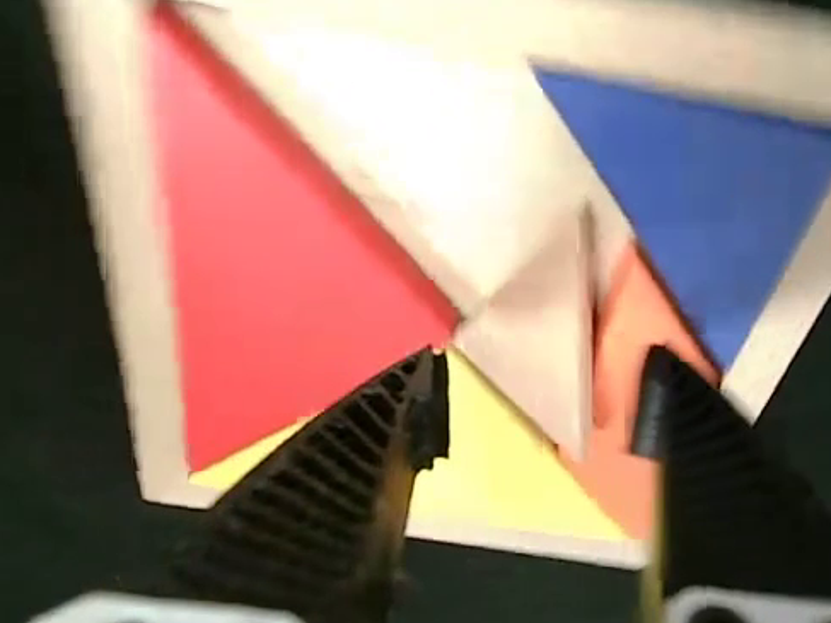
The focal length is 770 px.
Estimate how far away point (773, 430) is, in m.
0.165
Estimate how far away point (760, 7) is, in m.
0.110
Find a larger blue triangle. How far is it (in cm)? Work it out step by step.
Location: (702, 203)
Edge pixels: (628, 220), (793, 117)
Span in pixels = sqrt((793 - 628)^2 + (220 - 117)^2) = 195 px
Physical span ≈ 2.9 cm
Distance from the camera = focal length * physical span / span in pixels = 770 * 2.9 / 195 = 11.5 cm
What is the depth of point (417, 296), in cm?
13.7
